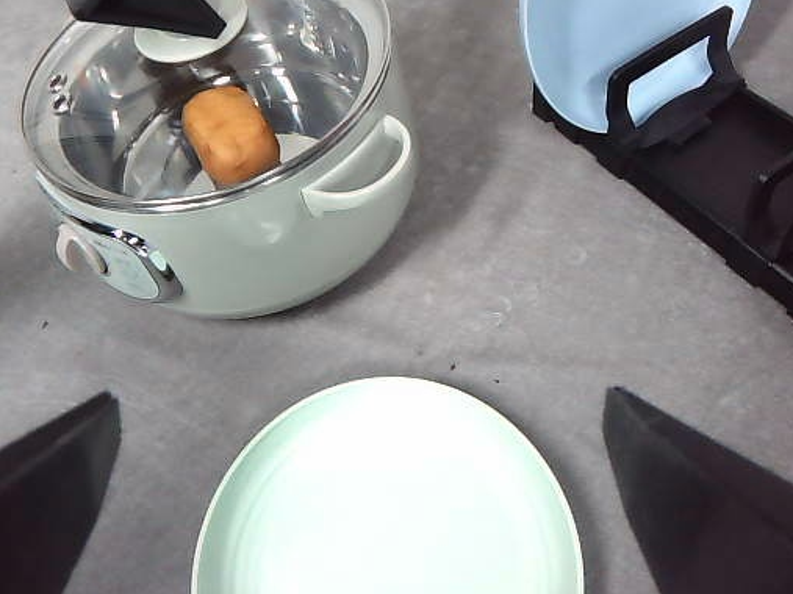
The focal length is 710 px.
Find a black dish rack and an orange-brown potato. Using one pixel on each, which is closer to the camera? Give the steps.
Black dish rack: pixel (757, 183), depth ≈ 40.8 cm
Orange-brown potato: pixel (235, 144), depth ≈ 46.9 cm
Compare the depths: 40.8 < 46.9
Answer: black dish rack
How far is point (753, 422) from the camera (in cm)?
39.7
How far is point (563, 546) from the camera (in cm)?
36.0
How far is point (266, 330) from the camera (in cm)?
48.7
